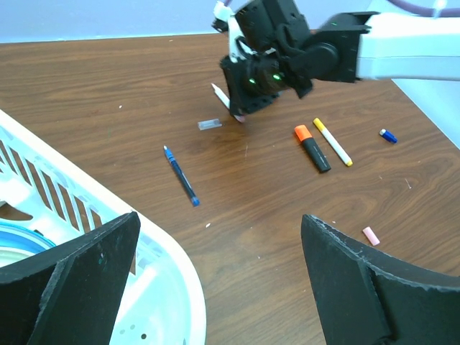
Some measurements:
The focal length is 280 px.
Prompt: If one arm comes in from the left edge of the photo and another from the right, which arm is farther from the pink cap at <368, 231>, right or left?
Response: left

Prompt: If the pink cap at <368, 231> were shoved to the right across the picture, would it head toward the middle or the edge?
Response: the edge

